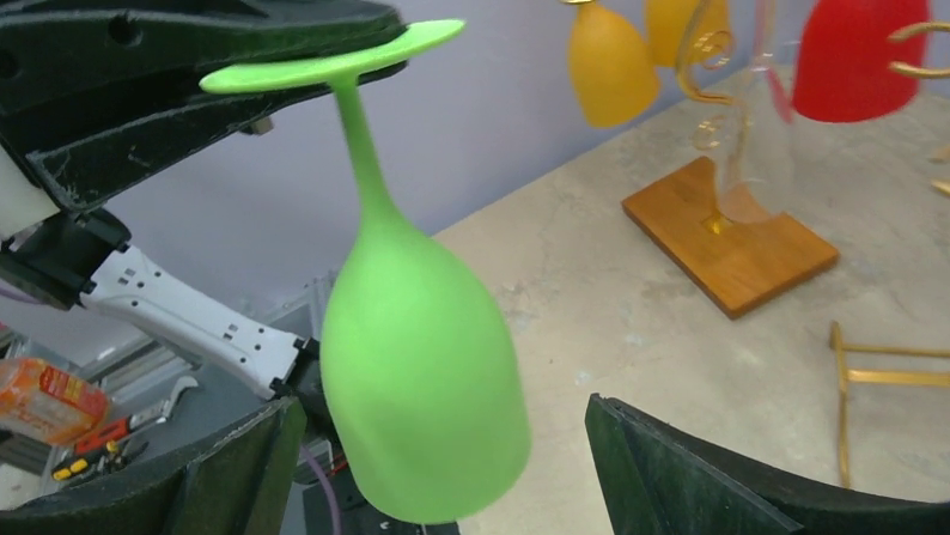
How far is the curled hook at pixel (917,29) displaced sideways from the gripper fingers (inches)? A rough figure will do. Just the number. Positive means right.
12
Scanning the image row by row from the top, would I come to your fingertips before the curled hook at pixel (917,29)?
no
